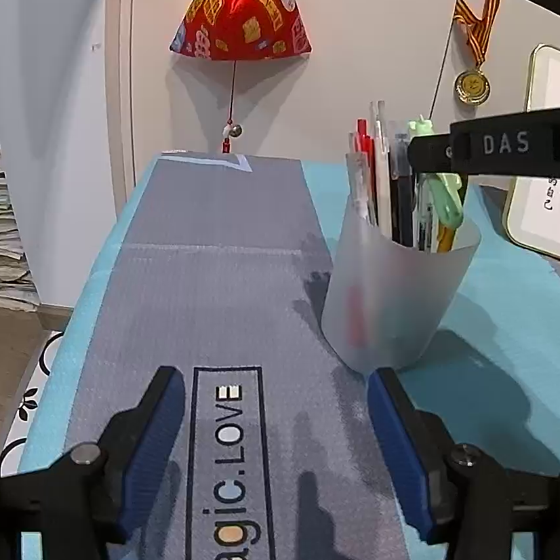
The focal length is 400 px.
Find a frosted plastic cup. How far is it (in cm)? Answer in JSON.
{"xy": [390, 294], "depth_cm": 19.7}
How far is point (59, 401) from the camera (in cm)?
18.9
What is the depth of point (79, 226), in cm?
69.3
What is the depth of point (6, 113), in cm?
53.5
